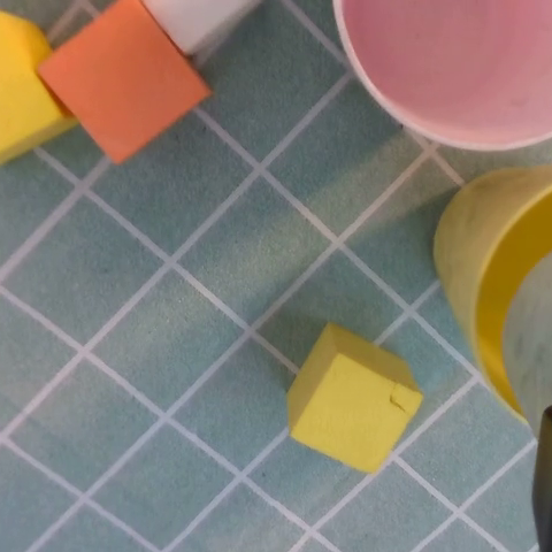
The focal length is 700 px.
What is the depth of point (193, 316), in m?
0.262
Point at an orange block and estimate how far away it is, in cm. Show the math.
Pixel: (119, 75)
Endpoints: (75, 117), (170, 42)
Size in pixels = √((170 - 75)² + (117 - 42)²) = 121 px
Real size ≈ 3.5 cm
Distance = focal length · real size / size in pixels = 700 · 3.5 / 121 = 20.2 cm
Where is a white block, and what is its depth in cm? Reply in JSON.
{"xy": [198, 23], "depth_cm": 21.1}
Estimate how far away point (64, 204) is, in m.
0.247
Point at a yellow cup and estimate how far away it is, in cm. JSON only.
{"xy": [512, 215], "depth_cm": 18.0}
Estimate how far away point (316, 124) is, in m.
0.249
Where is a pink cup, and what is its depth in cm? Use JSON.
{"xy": [476, 74], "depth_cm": 24.4}
